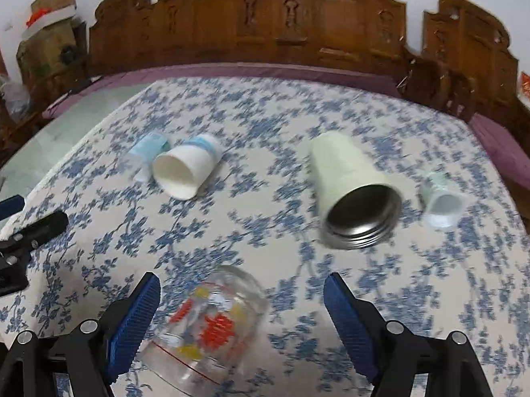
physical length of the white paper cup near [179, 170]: 103 millimeters.
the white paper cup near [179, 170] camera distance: 302 millimeters.
